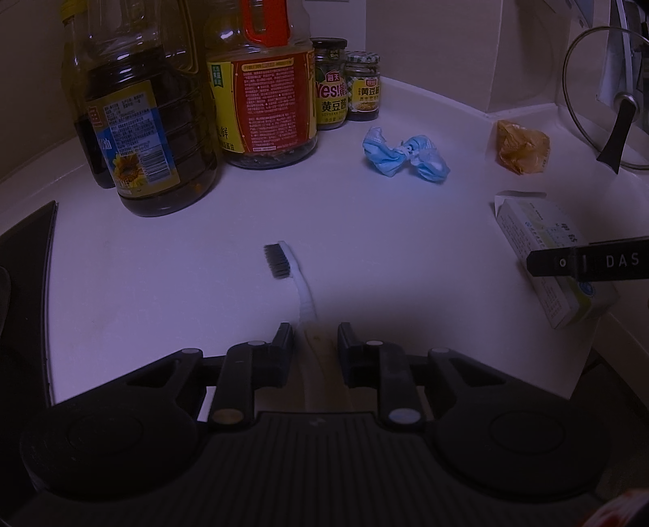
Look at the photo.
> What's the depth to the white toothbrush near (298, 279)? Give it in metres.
0.205 m
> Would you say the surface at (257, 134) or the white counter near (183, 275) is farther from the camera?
the surface at (257, 134)
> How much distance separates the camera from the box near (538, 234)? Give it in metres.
0.194 m
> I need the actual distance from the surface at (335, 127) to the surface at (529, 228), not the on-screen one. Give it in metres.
0.280 m
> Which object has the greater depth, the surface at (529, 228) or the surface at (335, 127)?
the surface at (335, 127)
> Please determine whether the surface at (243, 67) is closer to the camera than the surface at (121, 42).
no
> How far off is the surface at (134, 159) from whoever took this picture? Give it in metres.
0.211 m
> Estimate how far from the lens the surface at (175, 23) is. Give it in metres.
0.181 m
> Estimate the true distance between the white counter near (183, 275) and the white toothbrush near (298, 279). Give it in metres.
0.087 m
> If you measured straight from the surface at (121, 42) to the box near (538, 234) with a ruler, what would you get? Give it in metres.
0.366 m
